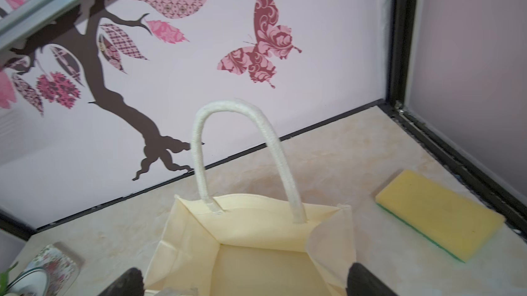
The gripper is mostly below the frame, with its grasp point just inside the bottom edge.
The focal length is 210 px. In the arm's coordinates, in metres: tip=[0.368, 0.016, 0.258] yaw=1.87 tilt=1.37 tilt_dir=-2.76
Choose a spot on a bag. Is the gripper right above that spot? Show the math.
Bag: pixel (247, 251)
Going straight down, the gripper lands: below the picture
Error right in the picture ≈ -0.092 m
Error up in the picture ≈ 0.151 m
Picture right, in the arm's axes = (cos(yaw), sin(yaw)) = (cos(1.87), sin(1.87)) = (-0.295, 0.956)
Picture up, in the arm's axes = (-sin(yaw), cos(yaw)) = (-0.956, -0.295)
Move = error right × picture right + error up × picture up = -0.092 × (-0.295, 0.956) + 0.151 × (-0.956, -0.295) = (-0.117, -0.132) m
New position = tip + move = (0.368, 0.016) + (-0.117, -0.132) = (0.251, -0.116) m
Distance to move = √((-0.117)² + (-0.132)²) = 0.176 m
Lined up (within 0.02 m)? 0.176 ≥ 0.02, so no
